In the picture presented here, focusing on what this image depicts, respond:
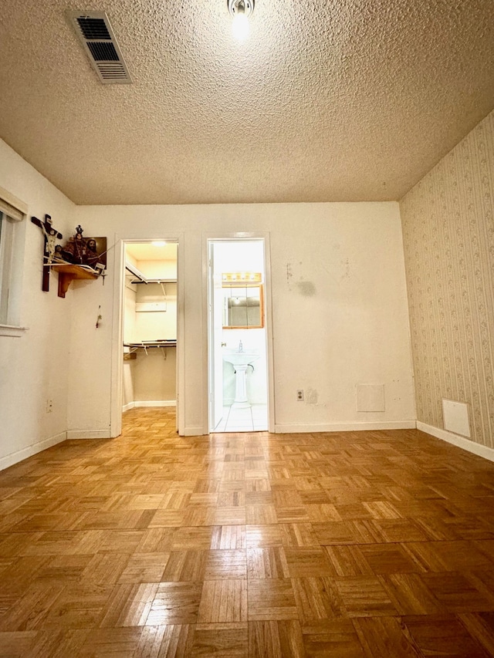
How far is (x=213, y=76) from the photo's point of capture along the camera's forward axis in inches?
67.9

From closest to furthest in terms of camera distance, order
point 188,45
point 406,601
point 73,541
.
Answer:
point 406,601 < point 73,541 < point 188,45

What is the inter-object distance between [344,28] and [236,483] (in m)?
2.53

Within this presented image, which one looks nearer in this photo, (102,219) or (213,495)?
(213,495)

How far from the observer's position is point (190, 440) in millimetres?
2809

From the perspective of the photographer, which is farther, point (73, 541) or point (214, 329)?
point (214, 329)

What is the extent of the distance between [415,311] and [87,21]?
10.6 feet

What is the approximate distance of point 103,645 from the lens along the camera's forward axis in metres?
0.77

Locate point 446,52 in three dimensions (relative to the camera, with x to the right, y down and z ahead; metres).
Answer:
(1.08, -1.50, 1.59)

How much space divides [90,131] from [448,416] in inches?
144

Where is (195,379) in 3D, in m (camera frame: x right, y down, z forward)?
(-0.53, 0.52, 3.04)

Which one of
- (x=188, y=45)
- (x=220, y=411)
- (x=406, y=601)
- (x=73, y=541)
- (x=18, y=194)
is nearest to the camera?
(x=406, y=601)

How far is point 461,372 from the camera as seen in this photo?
240 cm

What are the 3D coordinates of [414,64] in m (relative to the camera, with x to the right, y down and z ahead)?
(0.95, -1.49, 1.66)

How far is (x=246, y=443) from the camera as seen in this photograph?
265cm

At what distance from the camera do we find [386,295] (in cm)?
318

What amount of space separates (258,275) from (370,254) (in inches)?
83.5

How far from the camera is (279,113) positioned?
2.00 metres

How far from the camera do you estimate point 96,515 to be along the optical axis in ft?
4.78

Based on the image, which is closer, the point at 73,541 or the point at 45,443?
the point at 73,541

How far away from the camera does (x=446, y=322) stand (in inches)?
101

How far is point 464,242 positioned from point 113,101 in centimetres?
274

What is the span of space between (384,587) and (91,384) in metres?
2.91
